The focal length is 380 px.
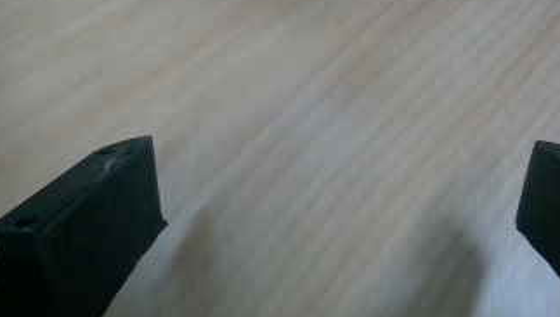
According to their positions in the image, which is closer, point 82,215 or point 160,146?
point 82,215

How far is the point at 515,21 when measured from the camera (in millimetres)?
135

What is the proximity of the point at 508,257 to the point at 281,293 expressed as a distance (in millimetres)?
64

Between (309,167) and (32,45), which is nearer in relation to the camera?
(309,167)

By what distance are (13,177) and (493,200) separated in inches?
5.72

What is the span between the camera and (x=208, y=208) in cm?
11.2

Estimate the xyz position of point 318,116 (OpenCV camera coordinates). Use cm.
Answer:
(1.3, -1.4, 12.3)

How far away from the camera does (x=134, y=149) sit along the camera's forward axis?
79 mm

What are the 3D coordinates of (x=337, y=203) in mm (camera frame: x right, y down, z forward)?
(17, 13, 111)

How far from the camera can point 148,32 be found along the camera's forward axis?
0.460ft

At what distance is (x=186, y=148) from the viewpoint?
0.121 m

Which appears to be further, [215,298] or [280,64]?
[280,64]

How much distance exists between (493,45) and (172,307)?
136 mm

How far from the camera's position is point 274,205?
0.367 feet

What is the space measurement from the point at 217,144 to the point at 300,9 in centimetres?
6.3

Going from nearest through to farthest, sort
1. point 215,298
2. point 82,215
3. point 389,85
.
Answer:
1. point 82,215
2. point 215,298
3. point 389,85

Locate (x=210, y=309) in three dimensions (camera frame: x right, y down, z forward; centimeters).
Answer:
(-1.8, 3.9, 10.2)

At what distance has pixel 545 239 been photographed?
3.03 inches

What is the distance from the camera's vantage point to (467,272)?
0.101 m

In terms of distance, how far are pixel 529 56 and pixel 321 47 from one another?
2.96 inches

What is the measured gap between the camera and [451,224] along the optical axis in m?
0.107

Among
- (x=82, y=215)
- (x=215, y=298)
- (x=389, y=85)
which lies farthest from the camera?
(x=389, y=85)

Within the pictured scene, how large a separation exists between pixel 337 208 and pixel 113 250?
0.199ft
